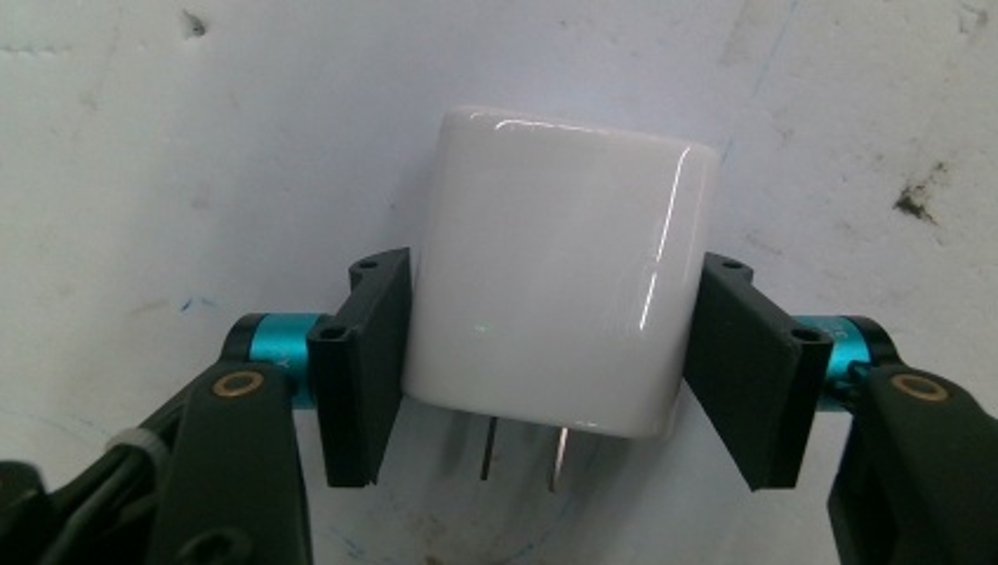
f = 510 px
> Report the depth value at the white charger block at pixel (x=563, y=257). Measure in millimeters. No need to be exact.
I'd say 77 millimeters.
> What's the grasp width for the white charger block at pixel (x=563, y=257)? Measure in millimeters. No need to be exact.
Approximately 42 millimeters.
